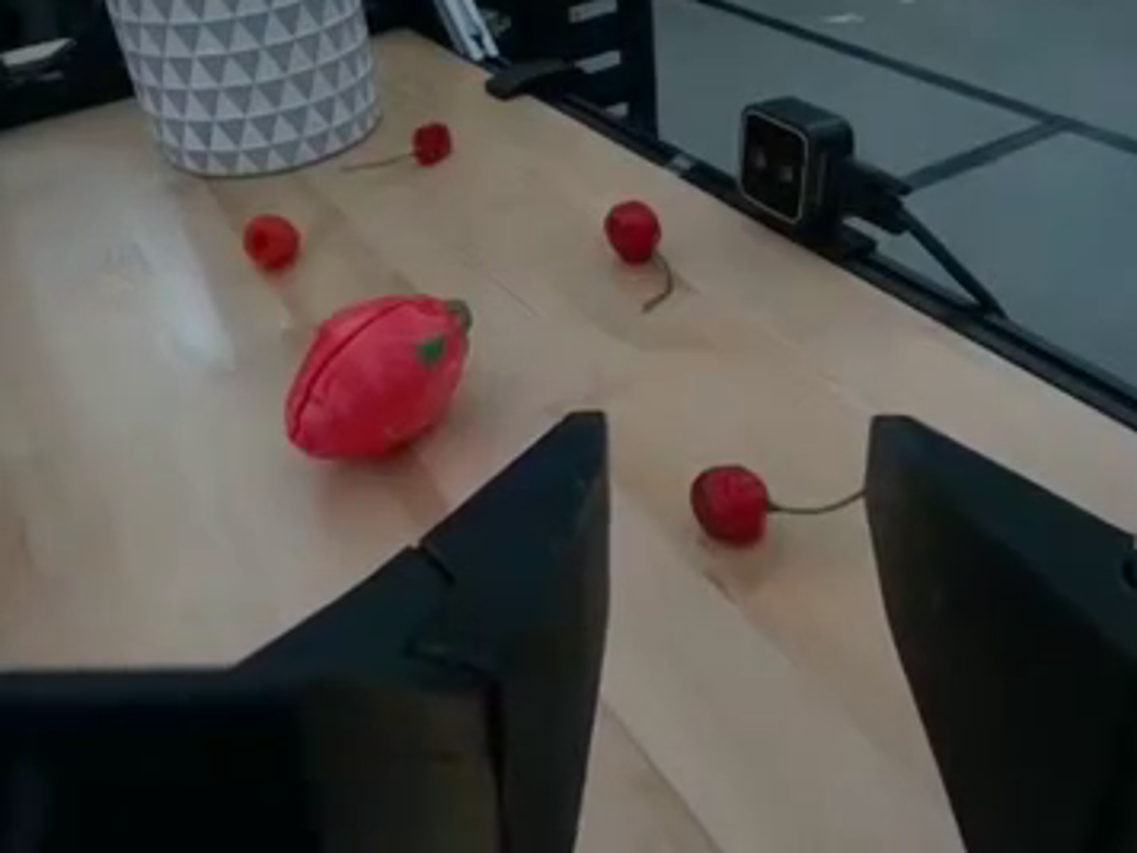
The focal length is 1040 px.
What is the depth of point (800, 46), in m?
3.00
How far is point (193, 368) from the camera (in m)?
0.41
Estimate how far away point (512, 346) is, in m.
0.41
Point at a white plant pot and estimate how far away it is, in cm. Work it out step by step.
Location: (237, 11)
Edge pixels: (126, 63), (366, 31)
Span in the image = sqrt((366 - 126)^2 + (63 - 31)^2) = 242 px
Actual span ≈ 12.7 cm
Distance from the camera = focal length * actual span / span in the image = 1040 * 12.7 / 242 = 54.6 cm
